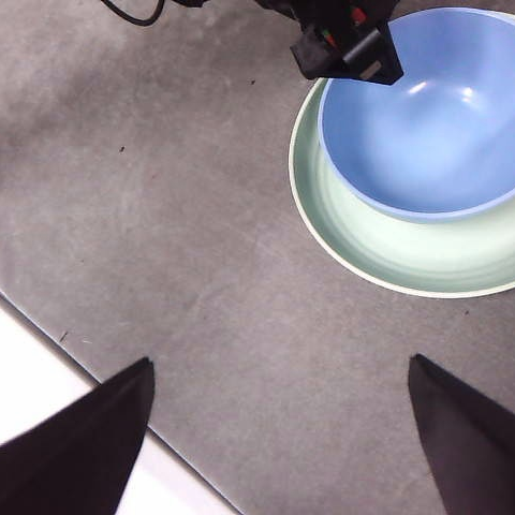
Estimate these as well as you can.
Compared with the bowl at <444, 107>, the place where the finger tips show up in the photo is lower.
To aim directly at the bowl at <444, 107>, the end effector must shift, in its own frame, up.
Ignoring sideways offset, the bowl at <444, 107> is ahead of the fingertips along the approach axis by 25 centimetres.
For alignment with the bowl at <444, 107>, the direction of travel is right.
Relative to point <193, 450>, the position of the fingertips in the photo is higher.
